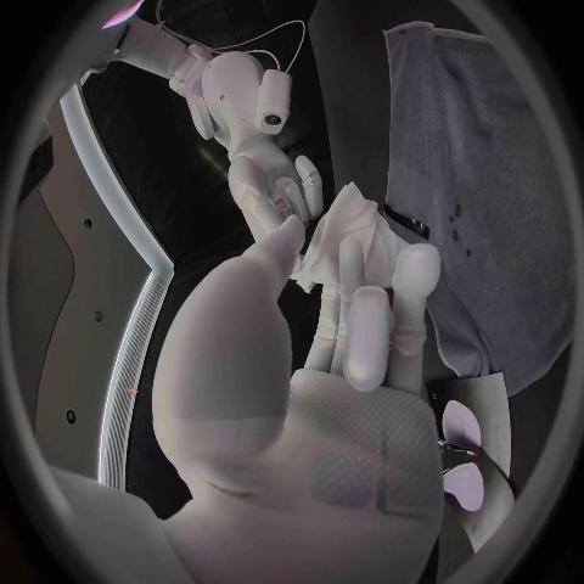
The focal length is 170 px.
<question>Distance between the surface at [413, 235] and the surface at [213, 215] please
Use centimetres. Answer in a sentence.</question>
<answer>The estimated distance from the surface at [213, 215] to the surface at [413, 235] is 111.4 cm.</answer>
<question>Distance between the surface at [203, 242] and the surface at [159, 305] please
Use centimetres. Answer in a sentence.</question>
<answer>The estimated distance from the surface at [159, 305] to the surface at [203, 242] is 53.9 cm.</answer>
<question>Distance between the surface at [213, 190] and the surface at [218, 254] please
Use centimetres. Answer in a sentence.</question>
<answer>The estimated distance from the surface at [218, 254] to the surface at [213, 190] is 36.4 cm.</answer>
<question>closer one? the surface at [433, 212] / the surface at [203, 242]
Answer in a sentence.</question>
<answer>Measured from the camera, the closer of the surface at [433, 212] and the surface at [203, 242] is the surface at [433, 212].</answer>
<question>Determine whether the surface at [413, 235] or the surface at [159, 305] is closer to the camera. Answer in a sentence.</question>
<answer>Between the surface at [159, 305] and the surface at [413, 235], the nearer to the camera turns out to be the surface at [413, 235].</answer>
<question>depth from camera for the surface at [213, 215]
Use centimetres. Answer in a sentence.</question>
<answer>The surface at [213, 215] appears at a camera distance of 98.8 cm.</answer>
<question>Report the depth value at the surface at [218, 254]. Use centimetres. Answer in a sentence.</question>
<answer>From the lens, the surface at [218, 254] is about 109.7 cm away.</answer>
<question>At what distance from the camera does the surface at [213, 190] appear? Use centimetres. Answer in a sentence.</question>
<answer>The depth of the surface at [213, 190] is 88.6 cm.</answer>
